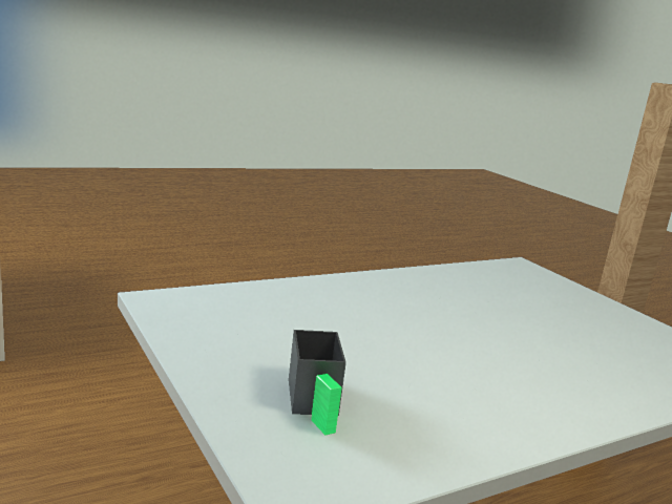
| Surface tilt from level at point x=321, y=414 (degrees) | 90 degrees |
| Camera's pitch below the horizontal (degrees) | 18 degrees |
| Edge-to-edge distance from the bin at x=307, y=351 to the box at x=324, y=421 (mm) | 8 mm |
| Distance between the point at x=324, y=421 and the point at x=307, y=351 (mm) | 146 mm |
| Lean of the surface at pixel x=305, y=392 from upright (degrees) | 0 degrees |
